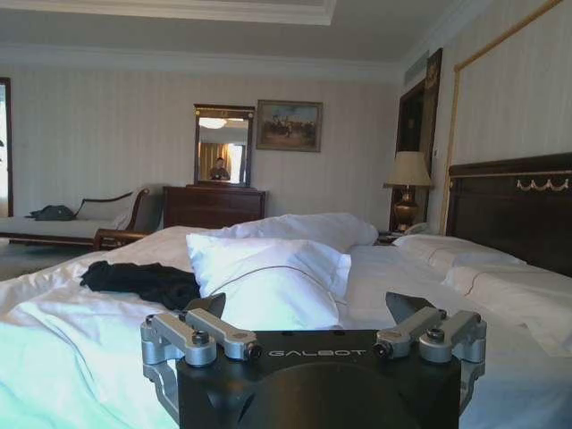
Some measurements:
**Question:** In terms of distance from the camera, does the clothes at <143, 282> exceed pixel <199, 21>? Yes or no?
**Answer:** no

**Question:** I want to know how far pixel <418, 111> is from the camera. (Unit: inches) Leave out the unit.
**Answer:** 150.0

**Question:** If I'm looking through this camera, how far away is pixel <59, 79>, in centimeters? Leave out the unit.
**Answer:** 407.6

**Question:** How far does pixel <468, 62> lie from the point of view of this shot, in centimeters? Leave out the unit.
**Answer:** 247.7

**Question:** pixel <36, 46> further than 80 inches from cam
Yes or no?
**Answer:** yes

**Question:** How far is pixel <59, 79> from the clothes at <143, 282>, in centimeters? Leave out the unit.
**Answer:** 414.9

